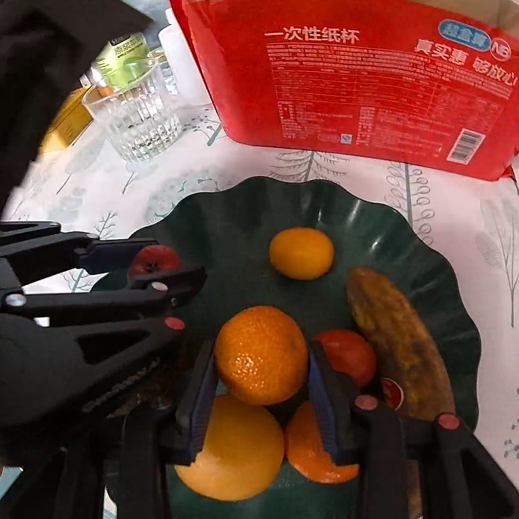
Question: So the gripper opens to 1 inch. Is the mandarin narrow enough for it? Yes or no?
Answer: no

Question: Taking the browned banana as the fixed target, in which direction, right or left, must the mandarin travel within the frame?
Answer: right

